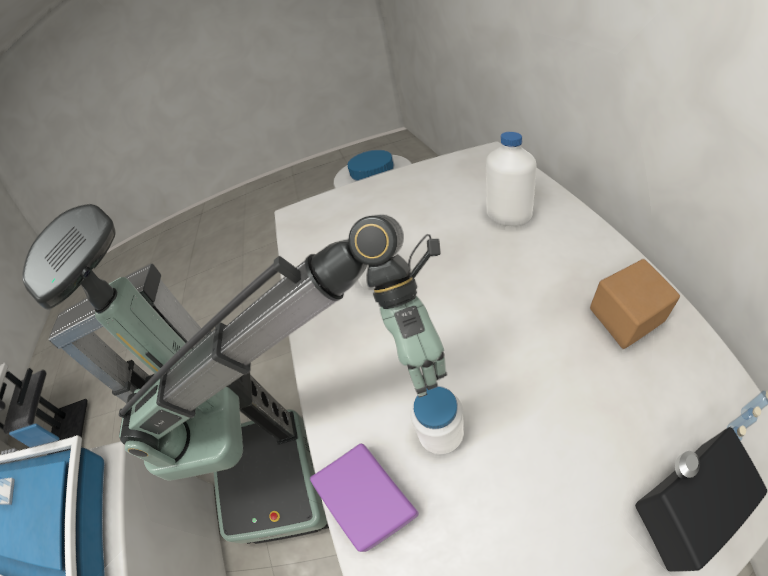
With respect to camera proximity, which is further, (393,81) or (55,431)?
(393,81)

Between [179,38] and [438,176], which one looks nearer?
[438,176]

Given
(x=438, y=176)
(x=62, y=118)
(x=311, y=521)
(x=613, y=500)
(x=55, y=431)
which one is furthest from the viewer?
(x=62, y=118)

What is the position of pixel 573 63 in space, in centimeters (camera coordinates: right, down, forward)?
(86.6, -102.6, 117.7)

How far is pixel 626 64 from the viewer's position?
35.74 inches

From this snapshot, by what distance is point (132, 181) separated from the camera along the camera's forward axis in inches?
131.96

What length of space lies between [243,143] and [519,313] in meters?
3.789

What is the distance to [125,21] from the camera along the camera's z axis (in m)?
2.107

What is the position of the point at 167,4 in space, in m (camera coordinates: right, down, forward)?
(-2.235, -2.927, 2.194)

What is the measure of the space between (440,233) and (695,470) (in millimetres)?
1132

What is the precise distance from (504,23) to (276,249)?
2363mm

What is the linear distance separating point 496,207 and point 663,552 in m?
1.221

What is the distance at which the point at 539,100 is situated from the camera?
1547 millimetres

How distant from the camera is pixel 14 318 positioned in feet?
8.004

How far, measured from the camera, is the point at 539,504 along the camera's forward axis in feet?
2.034

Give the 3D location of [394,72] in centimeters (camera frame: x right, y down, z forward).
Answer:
(12.4, -254.9, 353.6)

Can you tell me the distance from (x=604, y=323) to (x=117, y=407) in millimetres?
2963

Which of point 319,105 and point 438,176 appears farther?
point 319,105

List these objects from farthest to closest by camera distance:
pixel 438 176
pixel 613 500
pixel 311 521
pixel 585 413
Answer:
1. pixel 438 176
2. pixel 311 521
3. pixel 585 413
4. pixel 613 500

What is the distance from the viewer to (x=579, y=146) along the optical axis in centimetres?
141.9

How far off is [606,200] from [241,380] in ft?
5.690

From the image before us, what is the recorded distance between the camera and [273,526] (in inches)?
43.77

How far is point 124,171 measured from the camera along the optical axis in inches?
127.01
